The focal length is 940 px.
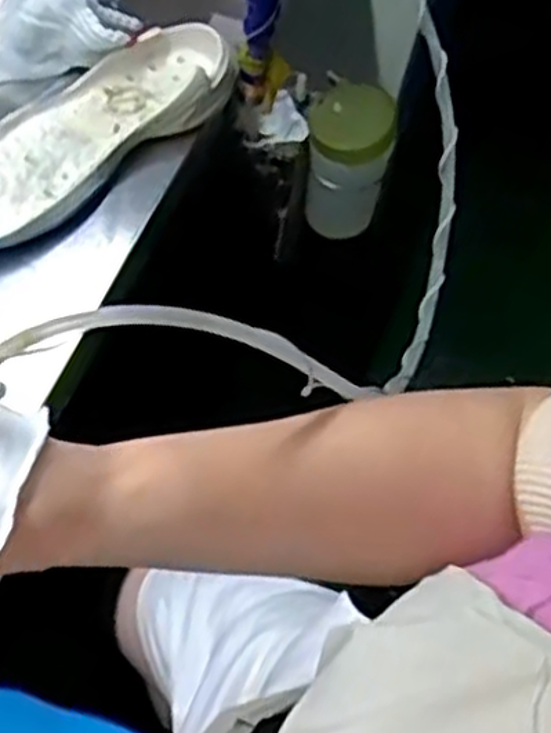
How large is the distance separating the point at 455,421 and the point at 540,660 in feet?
0.481

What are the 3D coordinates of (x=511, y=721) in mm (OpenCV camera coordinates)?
(60, 91, 259)

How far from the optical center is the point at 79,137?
0.734 metres

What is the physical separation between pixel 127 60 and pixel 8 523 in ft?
1.885

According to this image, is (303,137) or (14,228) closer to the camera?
(14,228)

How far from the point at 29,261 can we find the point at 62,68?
0.655ft

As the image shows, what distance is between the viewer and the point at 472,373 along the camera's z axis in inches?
66.72

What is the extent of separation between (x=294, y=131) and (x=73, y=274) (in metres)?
0.264

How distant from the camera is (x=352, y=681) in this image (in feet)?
1.027

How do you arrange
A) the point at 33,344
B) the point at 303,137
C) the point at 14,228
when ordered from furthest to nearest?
1. the point at 303,137
2. the point at 14,228
3. the point at 33,344

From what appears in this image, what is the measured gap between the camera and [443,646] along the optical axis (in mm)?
295

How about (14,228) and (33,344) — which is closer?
(33,344)

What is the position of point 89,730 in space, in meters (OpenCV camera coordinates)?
(-0.076, 0.147, 0.385)

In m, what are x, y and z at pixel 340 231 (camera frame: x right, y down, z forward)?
(0.062, -0.133, 0.925)

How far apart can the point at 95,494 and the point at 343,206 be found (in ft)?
2.015

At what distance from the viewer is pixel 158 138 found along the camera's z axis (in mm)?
748

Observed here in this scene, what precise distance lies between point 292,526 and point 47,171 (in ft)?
1.453

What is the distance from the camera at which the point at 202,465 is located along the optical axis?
0.336 metres

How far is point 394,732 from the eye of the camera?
0.285m

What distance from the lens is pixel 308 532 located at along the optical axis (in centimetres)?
35.6

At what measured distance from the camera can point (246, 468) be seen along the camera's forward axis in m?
0.339

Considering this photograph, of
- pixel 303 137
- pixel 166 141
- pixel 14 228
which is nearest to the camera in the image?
pixel 14 228

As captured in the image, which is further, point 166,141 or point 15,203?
point 166,141
